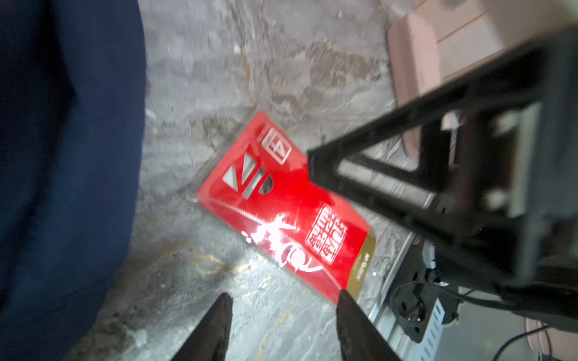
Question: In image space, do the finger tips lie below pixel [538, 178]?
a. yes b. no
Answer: a. yes

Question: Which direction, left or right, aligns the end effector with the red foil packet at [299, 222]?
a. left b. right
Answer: b. right

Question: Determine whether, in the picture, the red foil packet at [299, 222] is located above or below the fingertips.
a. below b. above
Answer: b. above

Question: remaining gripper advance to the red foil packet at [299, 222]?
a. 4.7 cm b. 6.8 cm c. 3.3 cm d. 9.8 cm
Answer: b. 6.8 cm

